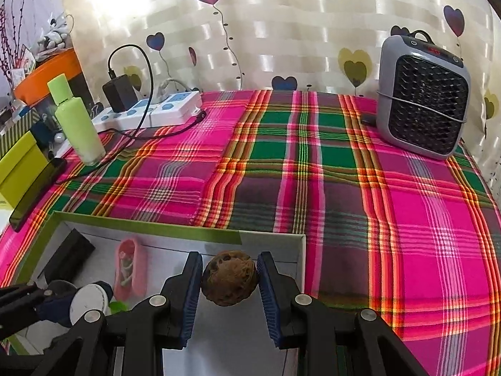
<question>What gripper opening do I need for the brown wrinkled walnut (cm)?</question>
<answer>2.8 cm</answer>
